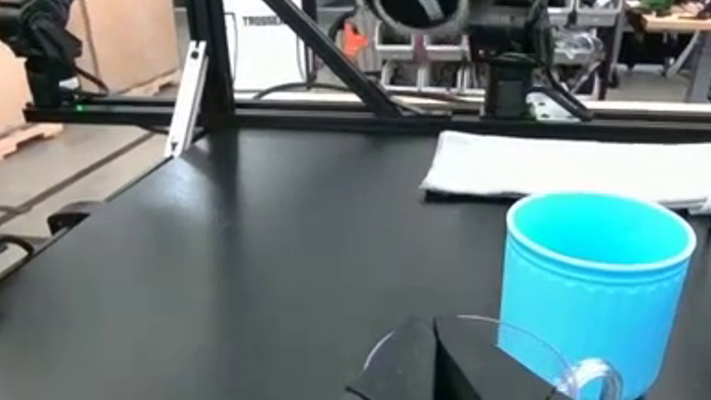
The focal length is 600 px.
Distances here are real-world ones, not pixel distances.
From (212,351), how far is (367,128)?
1.414 ft

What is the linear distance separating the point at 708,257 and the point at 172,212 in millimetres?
444

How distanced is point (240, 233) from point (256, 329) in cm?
13.8

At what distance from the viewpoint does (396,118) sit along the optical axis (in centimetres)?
72.8

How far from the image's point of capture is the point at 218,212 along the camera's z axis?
538 mm

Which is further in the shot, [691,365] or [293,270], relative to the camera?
[293,270]

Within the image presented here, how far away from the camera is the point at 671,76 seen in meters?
3.552

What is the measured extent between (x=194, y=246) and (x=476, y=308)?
23.1cm

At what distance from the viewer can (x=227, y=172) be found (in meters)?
0.628

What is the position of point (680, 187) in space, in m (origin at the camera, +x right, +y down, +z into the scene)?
(0.295, -0.012, 0.531)

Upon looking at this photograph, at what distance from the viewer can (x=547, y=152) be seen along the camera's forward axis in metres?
0.630

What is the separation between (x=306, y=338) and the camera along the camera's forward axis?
1.200 feet

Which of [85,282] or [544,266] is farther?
[85,282]

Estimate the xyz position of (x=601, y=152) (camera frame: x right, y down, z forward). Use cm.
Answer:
(26.0, -5.0, 62.4)

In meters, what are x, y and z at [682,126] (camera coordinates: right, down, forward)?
(0.375, -0.084, 0.675)

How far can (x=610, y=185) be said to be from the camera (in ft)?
1.788

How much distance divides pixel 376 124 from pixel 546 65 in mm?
207

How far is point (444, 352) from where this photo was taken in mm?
86

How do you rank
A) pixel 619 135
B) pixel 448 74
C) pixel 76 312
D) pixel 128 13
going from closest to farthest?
1. pixel 76 312
2. pixel 619 135
3. pixel 448 74
4. pixel 128 13

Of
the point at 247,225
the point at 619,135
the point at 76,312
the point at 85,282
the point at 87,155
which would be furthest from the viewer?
the point at 87,155

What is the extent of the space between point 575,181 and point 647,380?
296 millimetres

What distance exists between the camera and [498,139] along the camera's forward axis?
2.188ft
